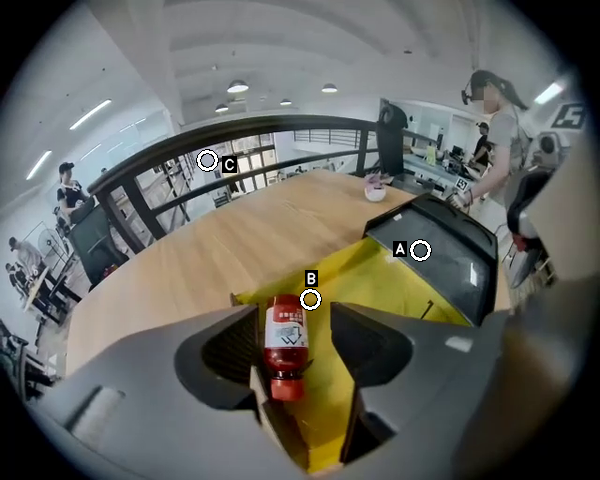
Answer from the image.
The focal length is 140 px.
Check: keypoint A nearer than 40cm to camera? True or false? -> True
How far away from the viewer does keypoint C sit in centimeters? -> Around 568.3cm
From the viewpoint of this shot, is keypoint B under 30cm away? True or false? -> True
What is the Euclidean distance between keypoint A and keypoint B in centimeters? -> Around 17.4cm
